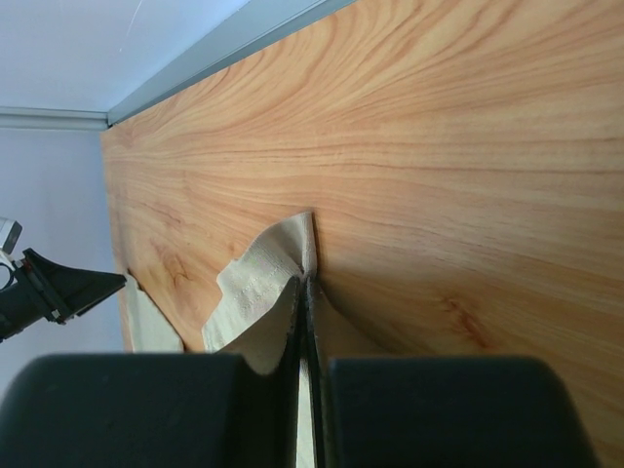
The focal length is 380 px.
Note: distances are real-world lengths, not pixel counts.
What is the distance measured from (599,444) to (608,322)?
0.082 feet

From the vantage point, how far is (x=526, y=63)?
3.02 inches

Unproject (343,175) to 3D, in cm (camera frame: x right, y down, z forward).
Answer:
(1.2, -1.9, 12.8)

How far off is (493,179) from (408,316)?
4.7cm

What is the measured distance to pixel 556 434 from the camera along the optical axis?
0.030 m

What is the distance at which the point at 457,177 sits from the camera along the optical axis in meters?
0.093

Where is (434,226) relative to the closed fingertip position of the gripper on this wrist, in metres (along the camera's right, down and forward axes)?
(0.035, -0.022, -0.049)

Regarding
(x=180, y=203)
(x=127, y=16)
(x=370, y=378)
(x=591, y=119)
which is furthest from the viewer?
(x=180, y=203)

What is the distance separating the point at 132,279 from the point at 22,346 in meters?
0.340

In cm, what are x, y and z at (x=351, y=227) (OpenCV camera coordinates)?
(1.5, -0.2, 12.8)

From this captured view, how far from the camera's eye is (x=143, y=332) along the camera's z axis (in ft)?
1.612

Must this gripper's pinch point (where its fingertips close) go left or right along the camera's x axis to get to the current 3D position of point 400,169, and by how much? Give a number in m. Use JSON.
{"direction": "right", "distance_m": 0.027}

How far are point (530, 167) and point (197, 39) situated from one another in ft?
0.828

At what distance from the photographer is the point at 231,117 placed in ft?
0.645

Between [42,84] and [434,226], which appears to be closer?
[434,226]

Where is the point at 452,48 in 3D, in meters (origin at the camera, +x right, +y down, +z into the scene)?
(0.035, -0.044, 0.090)

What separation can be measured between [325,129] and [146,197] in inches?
12.25

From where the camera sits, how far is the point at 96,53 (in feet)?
0.998

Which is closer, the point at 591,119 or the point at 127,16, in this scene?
the point at 591,119

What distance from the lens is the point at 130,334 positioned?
0.609 m

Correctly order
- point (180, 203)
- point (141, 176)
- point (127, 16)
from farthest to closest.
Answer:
1. point (141, 176)
2. point (180, 203)
3. point (127, 16)

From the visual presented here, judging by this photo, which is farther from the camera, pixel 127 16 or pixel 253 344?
pixel 127 16

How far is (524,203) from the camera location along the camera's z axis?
80 millimetres

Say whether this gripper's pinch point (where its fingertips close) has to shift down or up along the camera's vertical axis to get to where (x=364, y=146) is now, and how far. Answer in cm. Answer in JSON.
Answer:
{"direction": "up", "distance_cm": 4.7}

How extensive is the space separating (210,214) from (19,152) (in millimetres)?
587

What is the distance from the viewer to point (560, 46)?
7.1 cm

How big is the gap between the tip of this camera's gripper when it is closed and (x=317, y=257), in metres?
0.012
